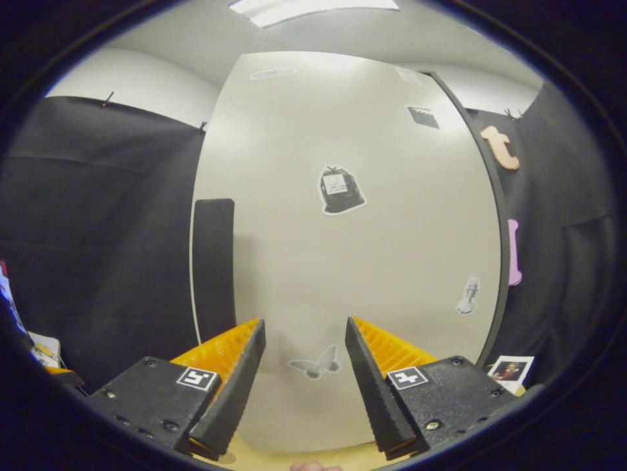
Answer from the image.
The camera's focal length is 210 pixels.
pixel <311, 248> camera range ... 8 in.
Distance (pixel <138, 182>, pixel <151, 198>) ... 4 in.
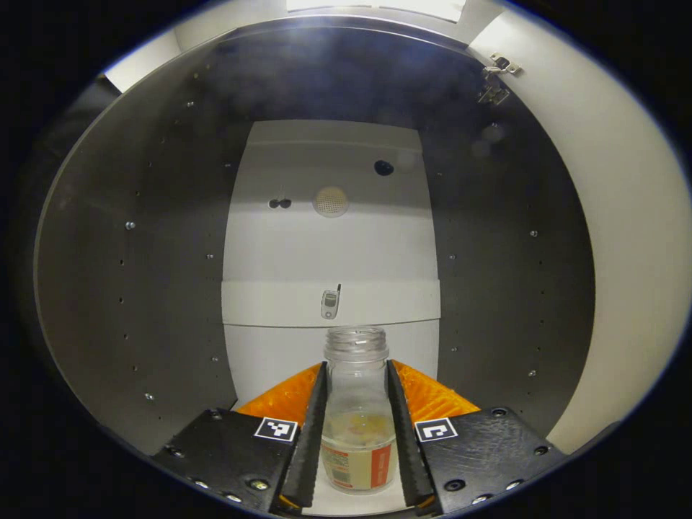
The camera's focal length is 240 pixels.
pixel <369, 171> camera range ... 14 in.
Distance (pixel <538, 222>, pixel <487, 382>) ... 8 in.
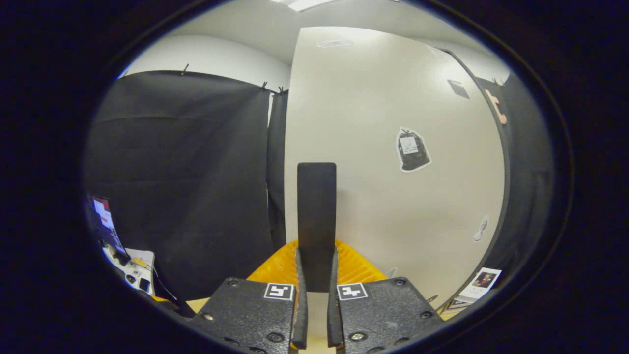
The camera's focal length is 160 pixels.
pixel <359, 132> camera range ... 6 in.
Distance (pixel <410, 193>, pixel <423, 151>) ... 2 in.
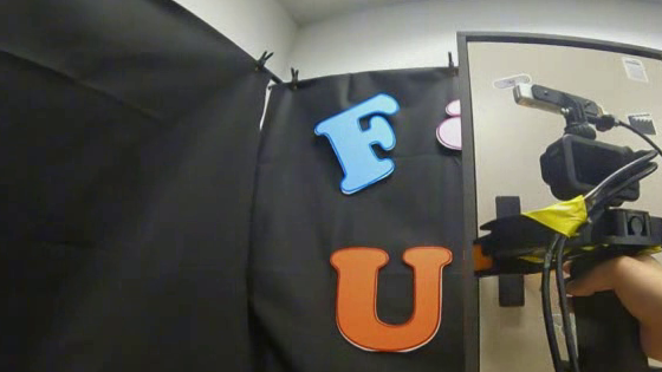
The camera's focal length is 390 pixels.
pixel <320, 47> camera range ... 74 in.
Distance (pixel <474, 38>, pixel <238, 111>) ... 27 in.
